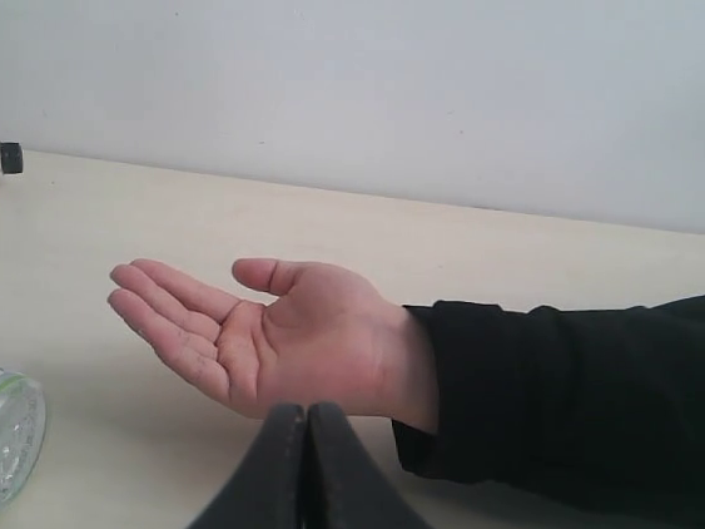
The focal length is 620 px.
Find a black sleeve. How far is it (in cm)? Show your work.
Position in the image: (572, 406)
Opposite edges: (549, 307), (549, 494)
Span in pixels = 494 - 307 = 187 px
Physical span ≈ 8.5 cm
Distance = focal length × physical span / span in pixels = 620 × 8.5 / 187 = 28.2 cm
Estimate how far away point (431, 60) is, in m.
0.623
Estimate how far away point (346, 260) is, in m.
0.564
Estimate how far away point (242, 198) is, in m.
0.659
